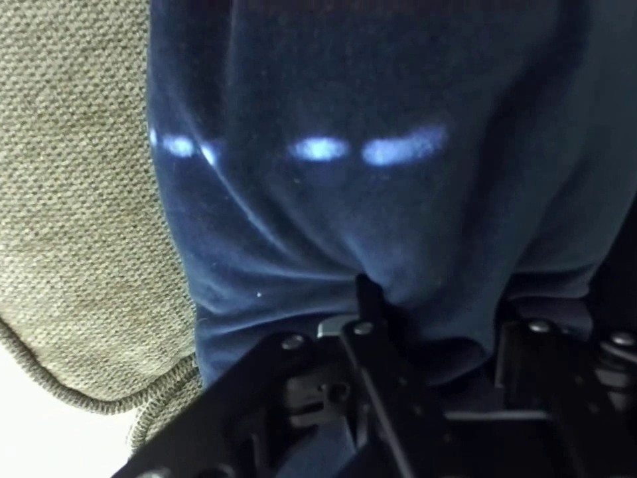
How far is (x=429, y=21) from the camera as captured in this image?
4.57 inches

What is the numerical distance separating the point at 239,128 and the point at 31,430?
244mm

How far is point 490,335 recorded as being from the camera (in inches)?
5.41

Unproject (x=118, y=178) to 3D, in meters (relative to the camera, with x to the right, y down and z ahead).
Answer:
(-0.088, -0.026, 0.218)

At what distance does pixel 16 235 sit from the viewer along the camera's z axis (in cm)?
22.1

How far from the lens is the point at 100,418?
27.7 centimetres

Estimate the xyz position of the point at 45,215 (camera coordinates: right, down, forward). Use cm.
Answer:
(-11.9, -1.0, 21.8)

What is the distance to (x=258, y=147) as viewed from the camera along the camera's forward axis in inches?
5.52

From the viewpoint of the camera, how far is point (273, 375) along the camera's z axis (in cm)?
10.7

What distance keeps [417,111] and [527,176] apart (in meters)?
0.034

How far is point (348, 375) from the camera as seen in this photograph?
0.389 ft

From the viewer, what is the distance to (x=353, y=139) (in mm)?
129

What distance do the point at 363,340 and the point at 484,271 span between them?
0.040 meters

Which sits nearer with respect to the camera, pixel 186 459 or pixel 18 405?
pixel 186 459

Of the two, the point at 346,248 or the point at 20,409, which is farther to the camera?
the point at 20,409

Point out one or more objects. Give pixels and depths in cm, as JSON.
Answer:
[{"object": "topmost pillow", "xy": [335, 206], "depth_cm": 13.6}]

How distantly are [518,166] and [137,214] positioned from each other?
16.7cm

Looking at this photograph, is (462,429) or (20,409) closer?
(462,429)
